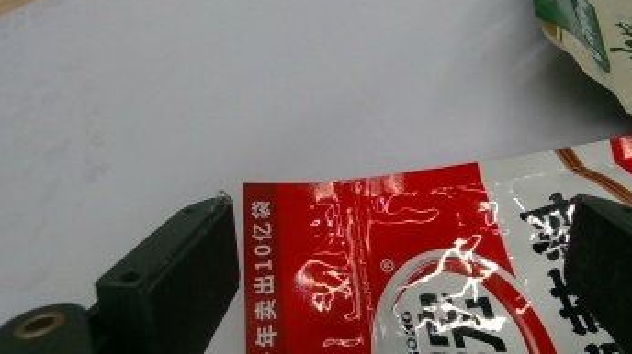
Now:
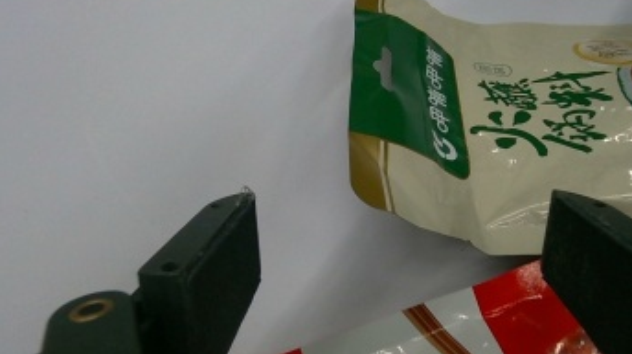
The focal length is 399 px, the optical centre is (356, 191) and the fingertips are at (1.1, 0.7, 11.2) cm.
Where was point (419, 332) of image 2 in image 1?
[565, 166]
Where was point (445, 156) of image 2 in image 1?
[595, 56]
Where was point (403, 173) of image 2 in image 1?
[572, 49]
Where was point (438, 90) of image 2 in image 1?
[585, 22]
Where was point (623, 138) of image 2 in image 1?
out of view
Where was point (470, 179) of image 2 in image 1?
[611, 74]
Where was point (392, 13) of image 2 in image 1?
out of view
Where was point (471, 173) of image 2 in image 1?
[611, 72]
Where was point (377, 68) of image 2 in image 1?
out of view
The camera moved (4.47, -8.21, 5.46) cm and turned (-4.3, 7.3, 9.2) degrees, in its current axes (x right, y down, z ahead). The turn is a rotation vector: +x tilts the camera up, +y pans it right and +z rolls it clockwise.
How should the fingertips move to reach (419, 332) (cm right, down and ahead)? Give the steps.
In image 1: (565, 166)
Lens distortion: small
With the camera's turn undone = (565, 166) rotated by (4.3, -7.3, -9.2) degrees = (497, 110)
Parallax in y = 110 - 332 = -222 px
Pixels from centre = 110 - 191 = -81 px
Depth = (focal length · move down - pixels from centre · move ahead) / parallax = (399 · (-8.21) - (-81) · 5.46) / (-222) = (-3275.79 - (-442.26)) / (-222) = -2833.53 / (-222) = 12.8 cm
Right of the camera = (x - centre x) · depth / focal length = (419 - 356) · 12.8 / 399 = 2.0 cm
Down from the camera = (y - centre y) · depth / focal length = (332 - 191) · 12.8 / 399 = 4.5 cm
Offset = (right, down, depth) - fingertips = (2.0, 4.5, 12.8) - (1.1, 0.7, 11.2) = (0.9, 3.8, 1.6) cm
Is that point where the fingertips would close? no
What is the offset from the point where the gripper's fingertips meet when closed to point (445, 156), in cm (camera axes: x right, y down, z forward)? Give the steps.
In image 1: (595, 56)
Lens distortion: small
With the camera's turn undone = (595, 56) rotated by (4.3, -7.3, -9.2) degrees = (511, 0)
Parallax in y = 0 - 156 = -156 px
Pixels from centre = 0 - 191 = -191 px
Depth = (focal length · move down - pixels from centre · move ahead) / parallax = (399 · (-8.21) - (-191) · 5.46) / (-156) = (-3275.79 - (-1042.86)) / (-156) = -2232.93 / (-156) = 14.3 cm
Right of the camera = (x - centre x) · depth / focal length = (445 - 356) · 14.3 / 399 = 3.2 cm
Down from the camera = (y - centre y) · depth / focal length = (156 - 191) · 14.3 / 399 = -1.3 cm
Offset = (right, down, depth) - fingertips = (3.2, -1.3, 14.3) - (1.1, 0.7, 11.2) = (2.1, -2.0, 3.1) cm
Is that point where the fingertips would close? no
